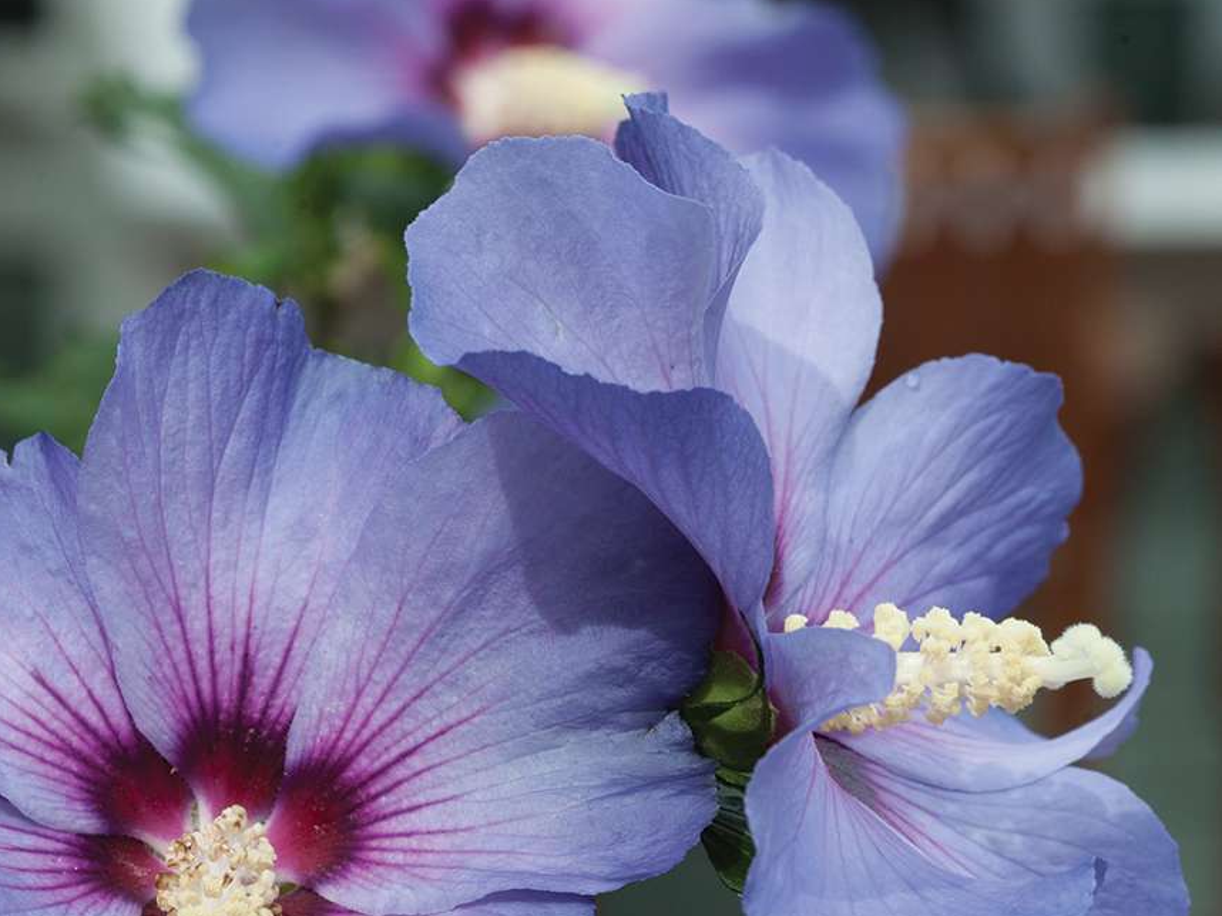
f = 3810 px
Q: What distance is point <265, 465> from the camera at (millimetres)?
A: 382 mm.
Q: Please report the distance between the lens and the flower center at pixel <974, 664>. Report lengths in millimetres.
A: 390 mm.
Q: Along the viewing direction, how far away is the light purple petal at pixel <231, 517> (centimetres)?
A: 38.3 cm.
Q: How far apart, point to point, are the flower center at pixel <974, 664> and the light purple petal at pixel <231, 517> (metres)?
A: 0.078 m.
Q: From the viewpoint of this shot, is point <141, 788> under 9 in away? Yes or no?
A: No.
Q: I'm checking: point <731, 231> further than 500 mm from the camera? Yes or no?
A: No.
